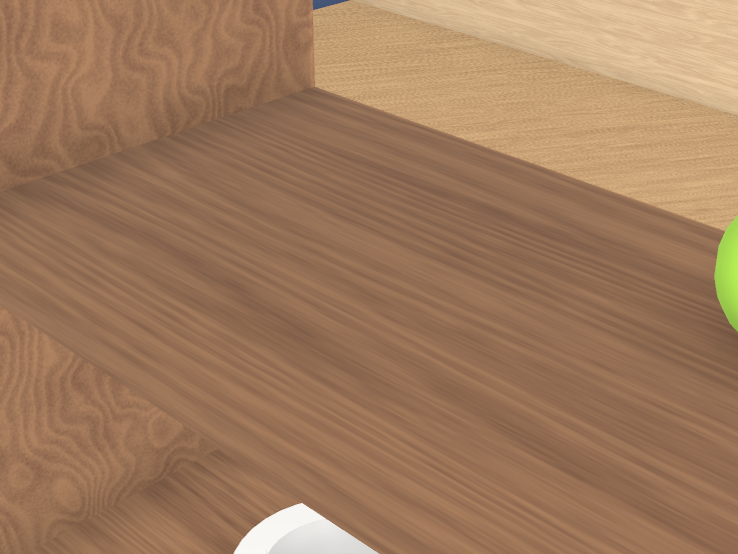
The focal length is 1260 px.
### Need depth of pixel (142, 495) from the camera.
0.696m.

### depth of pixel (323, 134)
0.630m.

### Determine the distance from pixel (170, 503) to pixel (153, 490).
0.016m.

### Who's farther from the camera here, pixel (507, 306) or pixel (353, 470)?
Pixel (507, 306).

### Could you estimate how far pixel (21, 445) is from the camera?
0.629m.

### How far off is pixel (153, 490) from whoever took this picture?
0.700m.

